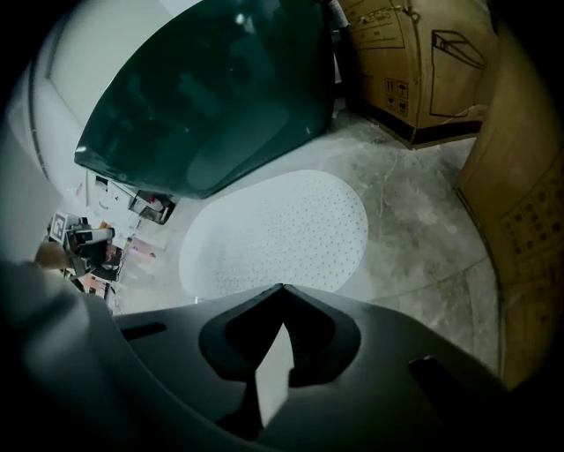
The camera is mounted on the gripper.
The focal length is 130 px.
More than 10 cm between the camera and the spot at (x=242, y=109)?

yes

Depth to the bath mat at (x=282, y=230), please.

I'd say 38.0 cm.

